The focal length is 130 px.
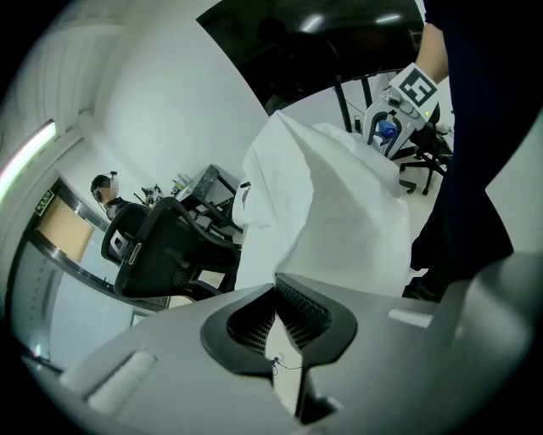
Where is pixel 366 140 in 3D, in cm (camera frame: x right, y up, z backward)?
(22.0, 17.2, -24.1)

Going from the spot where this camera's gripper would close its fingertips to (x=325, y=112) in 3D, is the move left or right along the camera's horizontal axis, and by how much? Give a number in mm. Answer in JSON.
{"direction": "right", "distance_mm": 434}

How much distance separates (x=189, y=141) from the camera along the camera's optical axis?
3.630 feet

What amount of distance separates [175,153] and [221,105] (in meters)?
0.808

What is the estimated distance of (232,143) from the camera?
3.773 feet

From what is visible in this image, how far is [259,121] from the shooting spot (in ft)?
3.251

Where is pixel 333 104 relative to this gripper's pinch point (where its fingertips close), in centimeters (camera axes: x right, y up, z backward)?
(49.1, 97.0, -72.7)

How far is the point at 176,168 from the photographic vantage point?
1.361 meters

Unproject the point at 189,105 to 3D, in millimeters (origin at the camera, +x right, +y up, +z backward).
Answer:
(-771, 979, -833)

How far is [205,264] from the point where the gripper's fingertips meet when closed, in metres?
0.677

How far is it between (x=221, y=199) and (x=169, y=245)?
4.316 feet

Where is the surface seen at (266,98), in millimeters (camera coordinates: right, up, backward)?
(-39, 599, -541)

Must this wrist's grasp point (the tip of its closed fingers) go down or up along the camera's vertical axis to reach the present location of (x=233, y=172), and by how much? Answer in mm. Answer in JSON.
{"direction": "up", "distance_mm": 531}

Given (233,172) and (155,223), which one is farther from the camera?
(233,172)

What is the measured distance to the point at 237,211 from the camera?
3.843ft

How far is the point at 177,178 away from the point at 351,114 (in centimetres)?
208.3

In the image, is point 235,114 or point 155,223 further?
point 235,114

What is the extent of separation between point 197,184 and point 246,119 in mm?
754

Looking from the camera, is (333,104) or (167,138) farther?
(167,138)

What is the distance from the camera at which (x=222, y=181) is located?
4.849 ft

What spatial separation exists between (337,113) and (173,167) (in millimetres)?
1920

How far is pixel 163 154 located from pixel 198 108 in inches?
30.22

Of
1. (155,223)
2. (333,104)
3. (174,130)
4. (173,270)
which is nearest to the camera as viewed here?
(155,223)

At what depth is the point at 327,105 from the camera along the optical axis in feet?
2.791

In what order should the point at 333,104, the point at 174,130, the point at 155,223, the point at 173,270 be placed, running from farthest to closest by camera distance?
1. the point at 174,130
2. the point at 333,104
3. the point at 173,270
4. the point at 155,223

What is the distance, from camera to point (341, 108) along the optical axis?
65.2cm

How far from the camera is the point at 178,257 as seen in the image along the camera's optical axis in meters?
0.536
